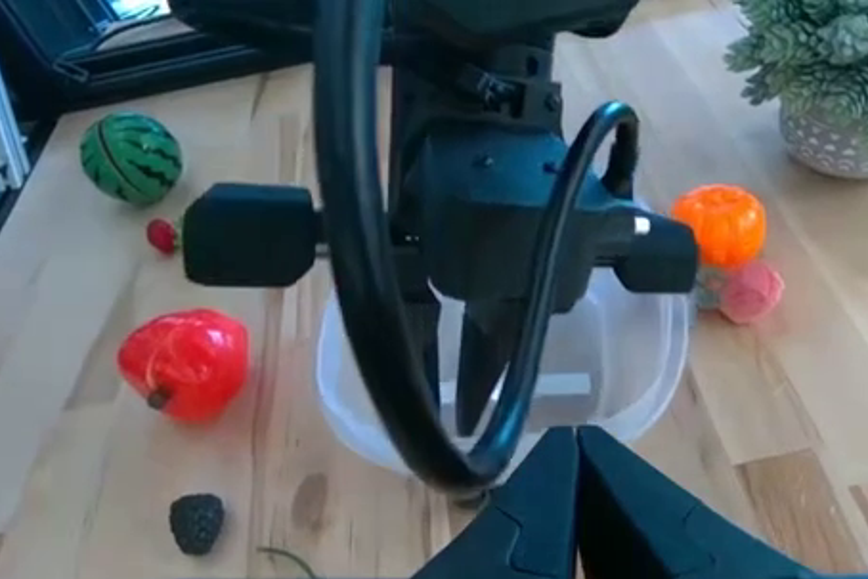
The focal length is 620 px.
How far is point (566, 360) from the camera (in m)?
0.277
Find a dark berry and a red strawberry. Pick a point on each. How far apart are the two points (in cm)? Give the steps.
Dark berry: pixel (197, 509), depth ≈ 28.4 cm
Red strawberry: pixel (159, 230), depth ≈ 42.5 cm
Difference in the image plane ≈ 18.5 cm
Depth difference = 42.5 − 28.4 = 14.1 cm
Straight-line distance = √(difference in the image plane² + depth difference²) = √(18.5² + 14.1²) = 23.3 cm
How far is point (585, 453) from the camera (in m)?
0.092
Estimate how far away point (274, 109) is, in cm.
54.0
